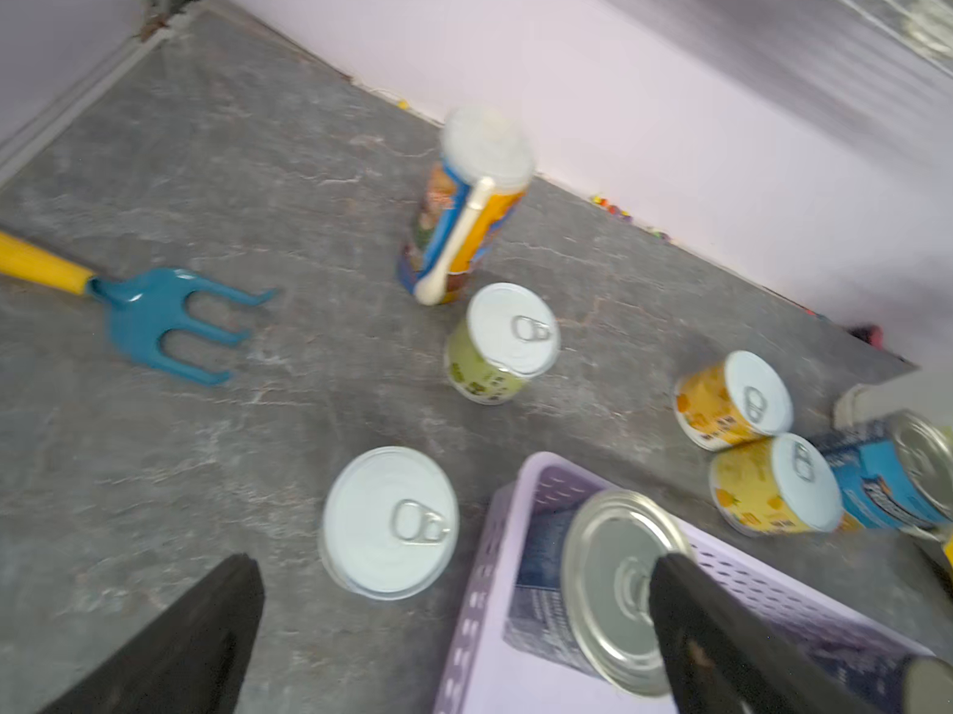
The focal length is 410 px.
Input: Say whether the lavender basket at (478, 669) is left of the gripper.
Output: no
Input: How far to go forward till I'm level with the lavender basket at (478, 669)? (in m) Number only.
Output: 0.048
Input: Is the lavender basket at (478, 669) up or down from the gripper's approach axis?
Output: down
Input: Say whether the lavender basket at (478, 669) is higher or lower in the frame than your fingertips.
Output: lower
